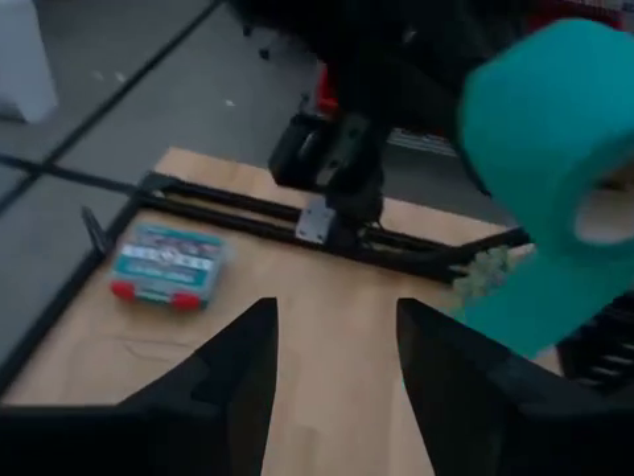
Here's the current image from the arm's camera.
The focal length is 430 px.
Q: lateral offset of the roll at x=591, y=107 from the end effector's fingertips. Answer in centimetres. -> Just about 5.9 centimetres to the right.
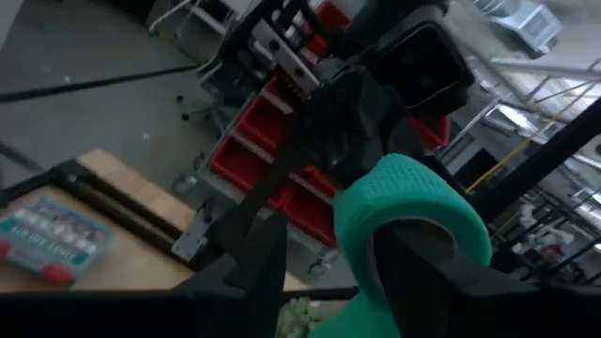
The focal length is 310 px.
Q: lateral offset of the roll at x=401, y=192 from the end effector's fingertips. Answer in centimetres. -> Just about 2.2 centimetres to the right.
